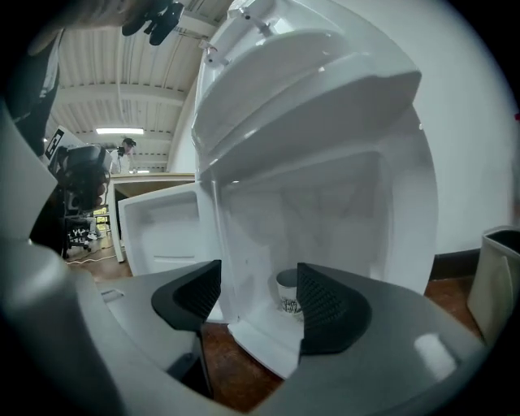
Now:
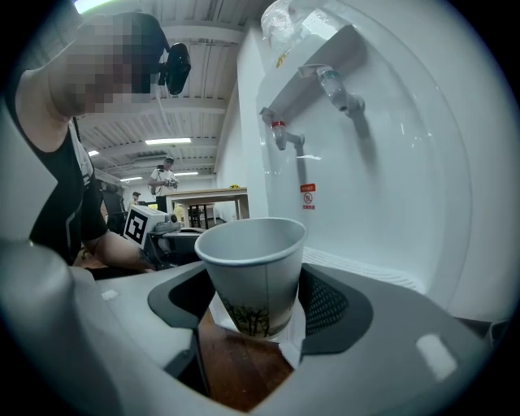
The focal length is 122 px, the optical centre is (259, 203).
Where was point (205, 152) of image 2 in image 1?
[158, 148]
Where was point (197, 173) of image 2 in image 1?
[147, 171]
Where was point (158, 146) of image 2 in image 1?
[109, 137]
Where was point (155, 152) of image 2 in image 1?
[105, 145]
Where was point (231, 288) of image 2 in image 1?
on the gripper
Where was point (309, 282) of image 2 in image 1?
on the gripper
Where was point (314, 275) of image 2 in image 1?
on the gripper
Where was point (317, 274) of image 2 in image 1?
on the gripper
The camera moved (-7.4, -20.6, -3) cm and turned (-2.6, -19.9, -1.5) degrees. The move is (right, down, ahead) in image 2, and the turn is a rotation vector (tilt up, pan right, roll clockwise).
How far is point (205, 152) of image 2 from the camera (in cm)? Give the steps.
In image 1: (158, 148)
Lens distortion: too large to triangulate
Depth by eye ≈ 406.1 cm
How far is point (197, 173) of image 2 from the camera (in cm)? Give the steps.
In image 1: (147, 171)
Lens distortion: too large to triangulate
Depth by eye ≈ 446.6 cm
